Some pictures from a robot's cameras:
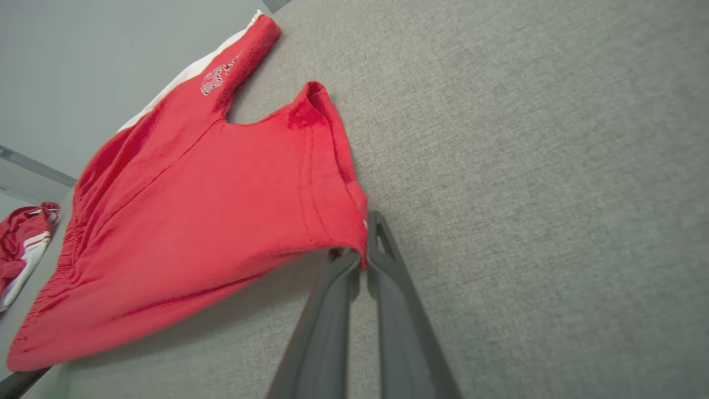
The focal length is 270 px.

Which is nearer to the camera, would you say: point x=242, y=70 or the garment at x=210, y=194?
The garment at x=210, y=194.
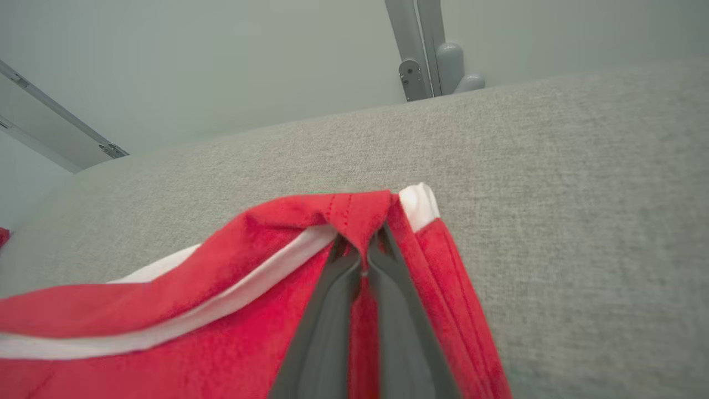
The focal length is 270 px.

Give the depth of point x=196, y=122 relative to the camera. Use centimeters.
63.2cm.
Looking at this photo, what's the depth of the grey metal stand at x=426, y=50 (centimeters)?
43.5cm.
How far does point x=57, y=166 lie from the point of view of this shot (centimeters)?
76.9cm.
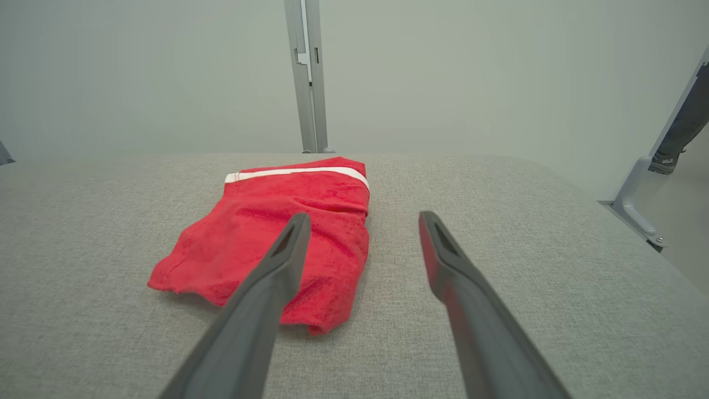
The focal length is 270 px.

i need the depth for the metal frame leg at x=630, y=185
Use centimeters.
81.9cm.
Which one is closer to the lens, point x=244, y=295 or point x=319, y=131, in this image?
Point x=244, y=295.
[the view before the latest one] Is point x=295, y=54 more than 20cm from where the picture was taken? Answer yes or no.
Yes.
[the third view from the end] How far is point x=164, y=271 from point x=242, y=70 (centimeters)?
18.0cm.
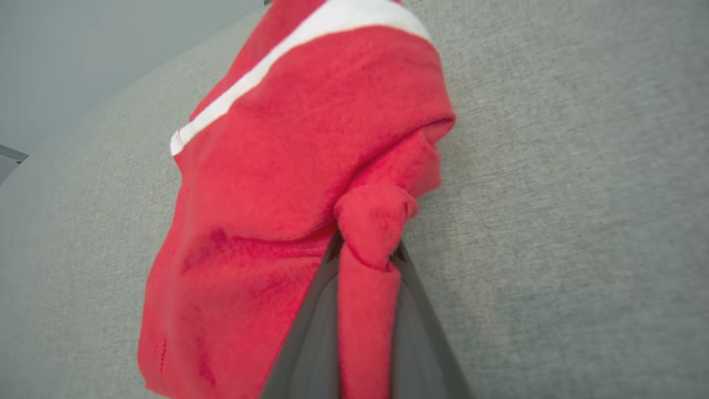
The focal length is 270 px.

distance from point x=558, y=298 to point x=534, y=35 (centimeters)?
13.6cm.
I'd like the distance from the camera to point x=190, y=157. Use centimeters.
14.4cm.
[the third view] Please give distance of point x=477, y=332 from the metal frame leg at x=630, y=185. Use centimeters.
113.5cm.
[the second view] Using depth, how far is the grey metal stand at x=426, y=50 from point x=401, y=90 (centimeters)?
8.0cm.
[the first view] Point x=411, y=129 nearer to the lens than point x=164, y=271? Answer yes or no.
Yes.
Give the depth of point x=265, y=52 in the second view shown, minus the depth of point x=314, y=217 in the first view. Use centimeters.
35.1cm.
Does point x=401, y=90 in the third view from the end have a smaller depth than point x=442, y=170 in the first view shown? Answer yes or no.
No.
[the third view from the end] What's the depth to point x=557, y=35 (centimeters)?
36.9cm.
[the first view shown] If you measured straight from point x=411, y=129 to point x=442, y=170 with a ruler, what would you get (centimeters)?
3.0cm.
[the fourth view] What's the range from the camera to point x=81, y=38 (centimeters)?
55.1cm.
